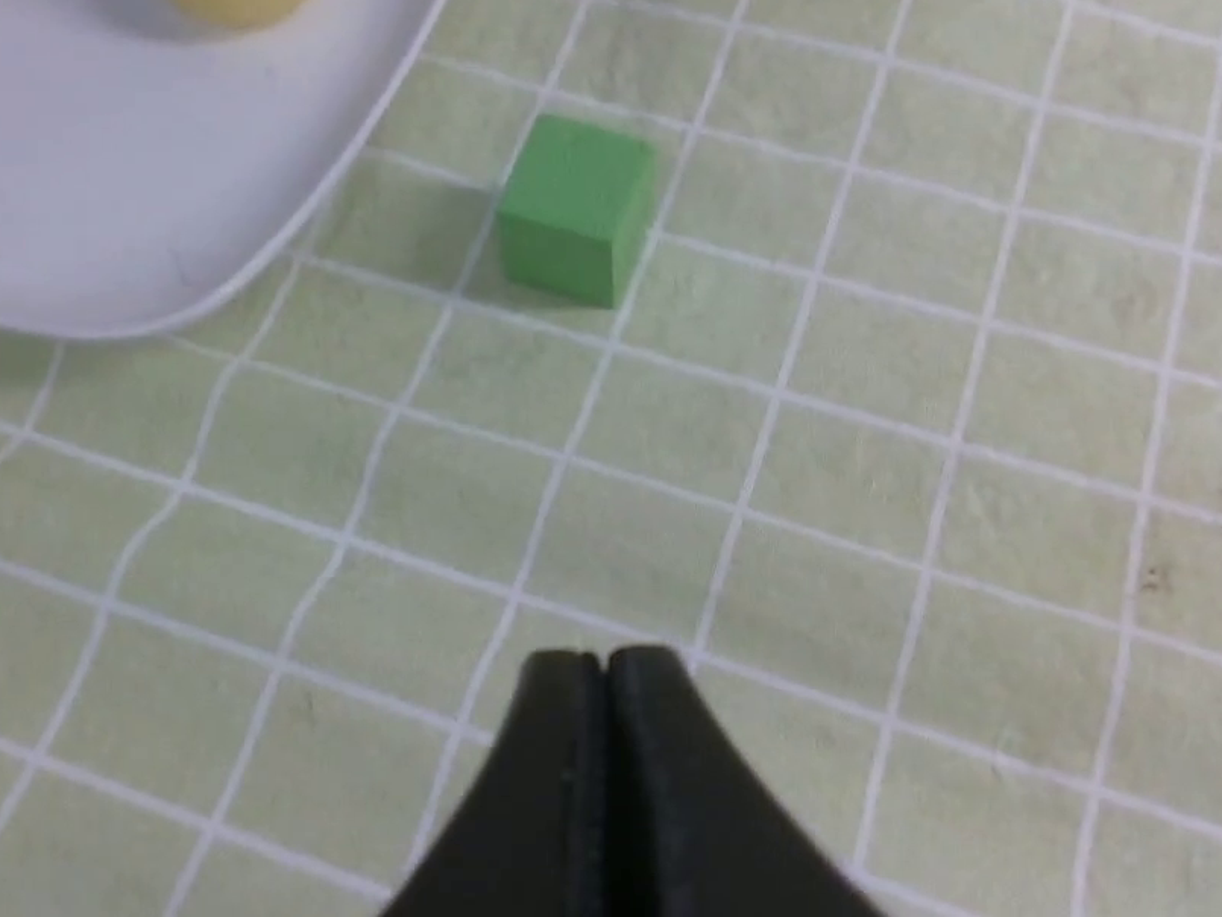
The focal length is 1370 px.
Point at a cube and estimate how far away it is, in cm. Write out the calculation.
Position in the image: (576, 208)
Opposite edges: (552, 292), (599, 126)
Size in pixels = sqrt((599 - 552)^2 + (292 - 126)^2) = 173 px
Real size ≈ 4.8 cm
Depth = focal length * real size / size in pixels = 1370 * 4.8 / 173 = 38.0 cm
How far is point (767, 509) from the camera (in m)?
0.361
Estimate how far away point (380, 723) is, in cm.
33.8
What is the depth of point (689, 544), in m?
0.357
